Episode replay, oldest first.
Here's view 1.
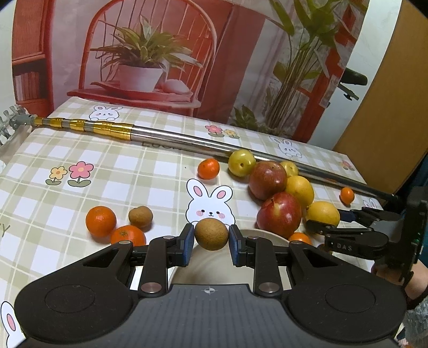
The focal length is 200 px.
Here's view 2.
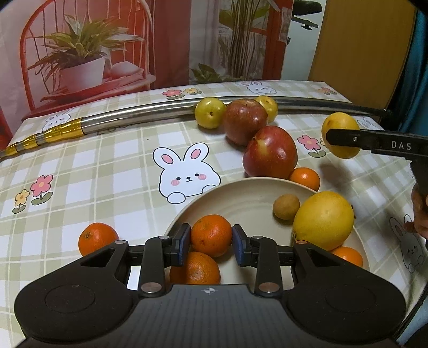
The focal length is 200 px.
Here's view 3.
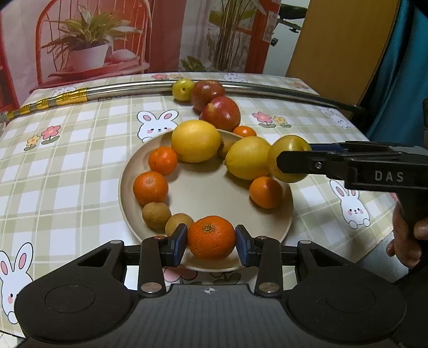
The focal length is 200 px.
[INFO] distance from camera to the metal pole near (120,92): 35.6 centimeters
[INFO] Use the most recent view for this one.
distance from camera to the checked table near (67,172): 22.7 centimeters
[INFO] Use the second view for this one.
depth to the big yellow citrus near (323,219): 14.3 centimeters
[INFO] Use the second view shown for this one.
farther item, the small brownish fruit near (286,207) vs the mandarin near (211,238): the small brownish fruit
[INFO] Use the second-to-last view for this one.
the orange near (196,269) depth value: 12.4 centimeters
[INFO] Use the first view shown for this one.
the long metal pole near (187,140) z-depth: 35.4 centimeters
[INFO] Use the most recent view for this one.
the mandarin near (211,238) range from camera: 13.2 centimeters
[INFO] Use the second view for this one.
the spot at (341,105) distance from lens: 37.8 centimeters
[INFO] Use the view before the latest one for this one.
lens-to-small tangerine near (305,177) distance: 20.4 centimeters
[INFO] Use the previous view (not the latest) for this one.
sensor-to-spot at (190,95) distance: 37.8 centimeters
